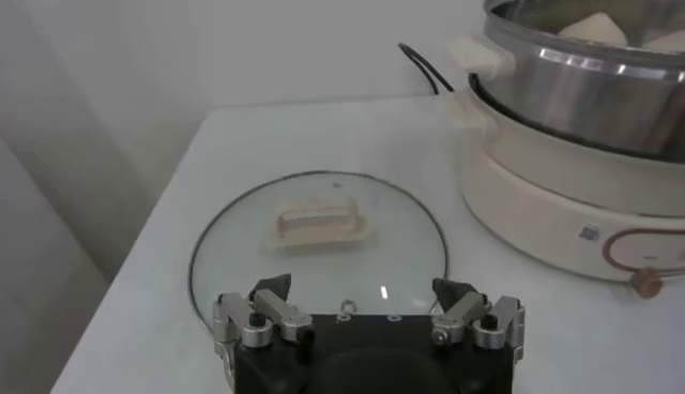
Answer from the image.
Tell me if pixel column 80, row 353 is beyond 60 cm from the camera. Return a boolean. false
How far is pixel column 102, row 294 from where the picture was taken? Looks like 74.2 cm.
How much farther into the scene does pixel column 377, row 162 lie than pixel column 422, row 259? Approximately 15.0 cm.
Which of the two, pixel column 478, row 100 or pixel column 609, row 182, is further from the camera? The more distant is pixel column 478, row 100.
